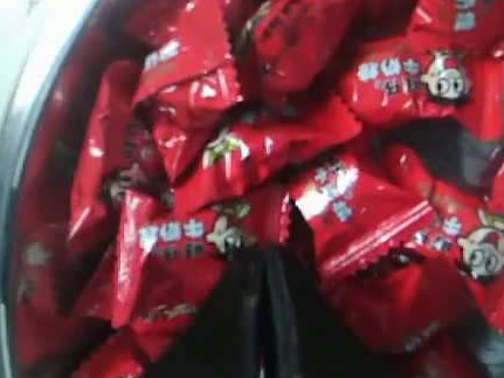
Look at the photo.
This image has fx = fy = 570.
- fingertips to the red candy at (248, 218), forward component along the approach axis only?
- ~1.3 cm.
